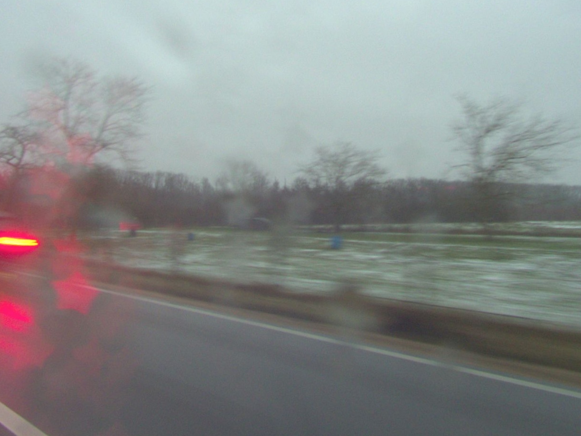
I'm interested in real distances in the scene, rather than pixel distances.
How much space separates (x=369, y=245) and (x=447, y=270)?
13.7m

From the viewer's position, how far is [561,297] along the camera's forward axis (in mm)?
13268

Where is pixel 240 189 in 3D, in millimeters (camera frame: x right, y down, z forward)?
(-6041, -3288, 56768)

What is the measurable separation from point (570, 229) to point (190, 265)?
1348 inches

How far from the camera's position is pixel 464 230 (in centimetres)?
4621

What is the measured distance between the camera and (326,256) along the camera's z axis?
25.8 meters

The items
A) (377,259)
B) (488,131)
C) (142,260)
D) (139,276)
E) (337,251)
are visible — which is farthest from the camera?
(488,131)

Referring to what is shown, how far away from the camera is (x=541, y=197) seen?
114ft

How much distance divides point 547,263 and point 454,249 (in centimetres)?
752

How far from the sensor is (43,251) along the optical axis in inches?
327

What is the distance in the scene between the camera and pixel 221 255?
2571 cm

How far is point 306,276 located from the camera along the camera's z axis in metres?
17.2

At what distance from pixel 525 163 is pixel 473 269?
17.3 metres

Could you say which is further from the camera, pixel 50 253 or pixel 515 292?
pixel 515 292

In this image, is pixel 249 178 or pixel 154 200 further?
pixel 249 178

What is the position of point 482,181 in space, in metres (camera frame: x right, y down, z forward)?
(14.62, -2.76, 36.76)

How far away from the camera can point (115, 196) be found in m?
27.9

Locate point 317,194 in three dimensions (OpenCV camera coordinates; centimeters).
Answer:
(299, -262, 5304)

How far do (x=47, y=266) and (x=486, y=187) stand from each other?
3475cm

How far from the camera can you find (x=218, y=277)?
55.8ft

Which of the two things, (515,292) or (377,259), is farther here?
(377,259)

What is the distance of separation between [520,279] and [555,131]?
2086cm

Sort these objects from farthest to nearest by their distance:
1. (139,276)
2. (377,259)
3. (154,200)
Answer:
(154,200) > (377,259) > (139,276)
